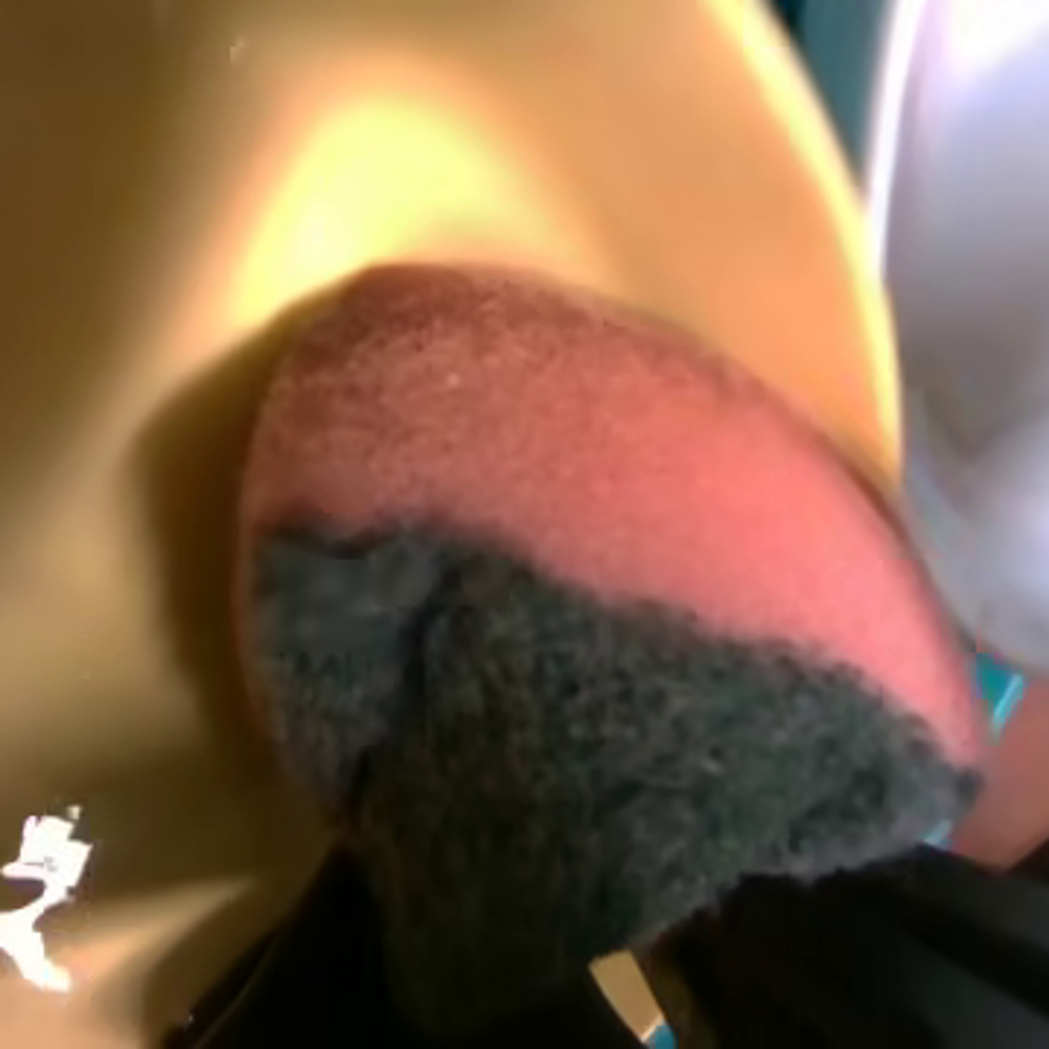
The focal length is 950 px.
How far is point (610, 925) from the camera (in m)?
0.064
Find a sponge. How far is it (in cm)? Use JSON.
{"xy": [607, 668], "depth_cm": 7.1}
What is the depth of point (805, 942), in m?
0.071
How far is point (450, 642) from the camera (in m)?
0.074
